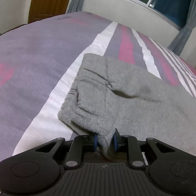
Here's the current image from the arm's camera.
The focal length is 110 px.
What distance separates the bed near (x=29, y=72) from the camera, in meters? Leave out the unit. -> 0.172
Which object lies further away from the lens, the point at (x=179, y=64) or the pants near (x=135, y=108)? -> point at (x=179, y=64)
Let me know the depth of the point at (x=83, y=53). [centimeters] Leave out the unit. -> 27.1
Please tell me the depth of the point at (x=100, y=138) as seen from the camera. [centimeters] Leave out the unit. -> 11.4
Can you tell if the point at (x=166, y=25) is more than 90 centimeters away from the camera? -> Yes.
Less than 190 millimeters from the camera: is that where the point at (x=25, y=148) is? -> Yes.
